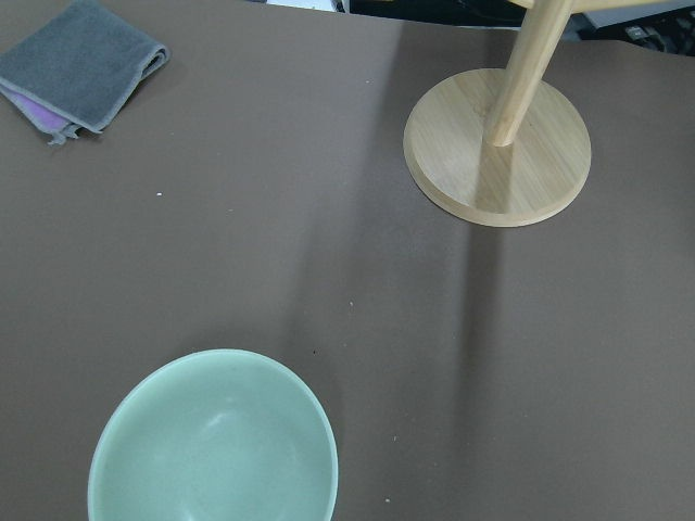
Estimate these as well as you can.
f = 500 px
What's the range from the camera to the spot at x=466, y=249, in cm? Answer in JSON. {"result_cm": 38.1}
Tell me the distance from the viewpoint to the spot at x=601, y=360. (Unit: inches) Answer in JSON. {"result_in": 13.6}
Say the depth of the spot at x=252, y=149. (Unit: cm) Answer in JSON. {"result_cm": 42.2}
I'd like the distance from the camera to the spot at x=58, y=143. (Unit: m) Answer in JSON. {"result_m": 0.428}
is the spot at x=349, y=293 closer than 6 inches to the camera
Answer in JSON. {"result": false}
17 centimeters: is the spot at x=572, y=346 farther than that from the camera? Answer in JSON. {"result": true}
